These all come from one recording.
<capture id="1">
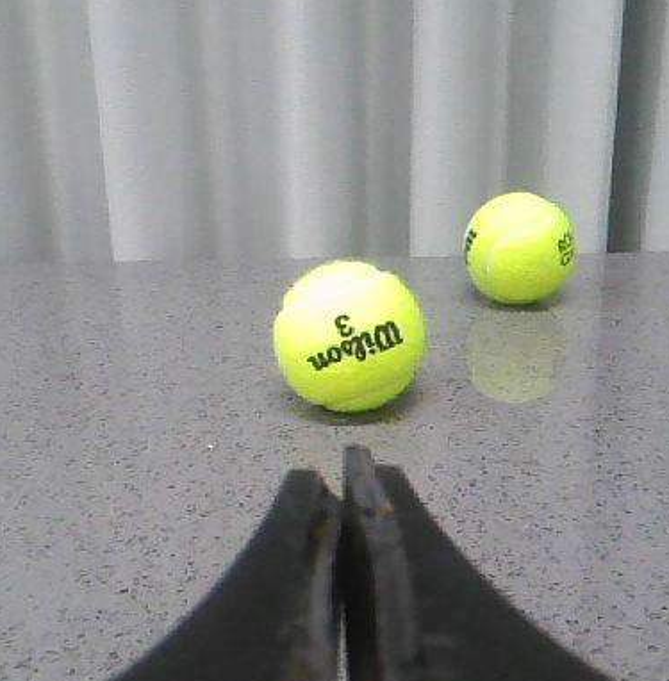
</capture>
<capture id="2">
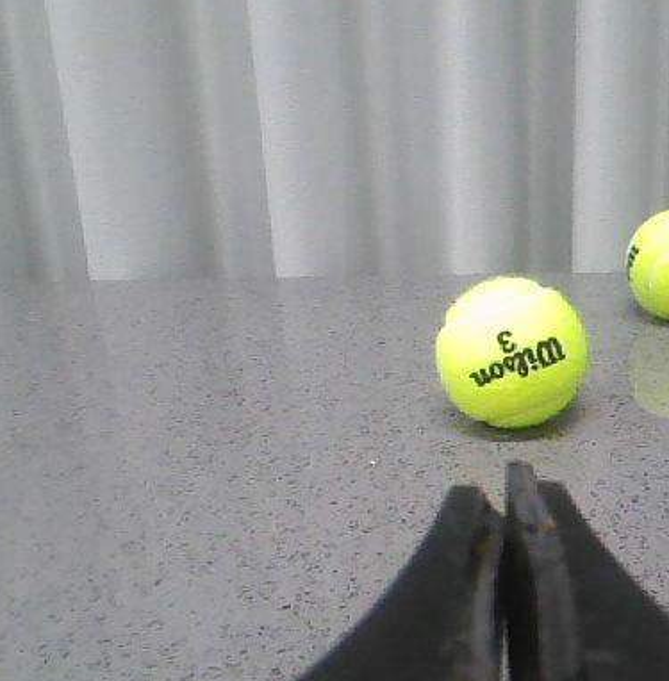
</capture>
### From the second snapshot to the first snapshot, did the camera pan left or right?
right

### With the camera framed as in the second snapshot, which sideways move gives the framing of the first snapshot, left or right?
right

